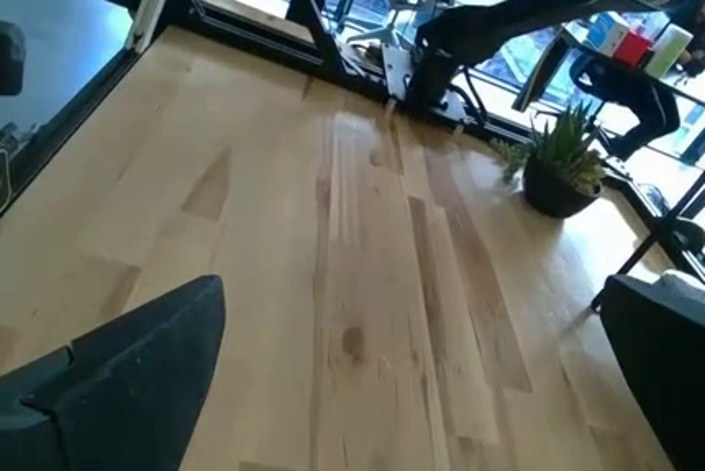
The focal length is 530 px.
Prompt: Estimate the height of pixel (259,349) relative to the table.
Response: 0.000 meters

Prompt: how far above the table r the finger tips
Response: 0.221 meters

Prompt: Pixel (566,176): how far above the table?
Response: 0.062 meters

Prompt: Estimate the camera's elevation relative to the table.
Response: 0.289 meters

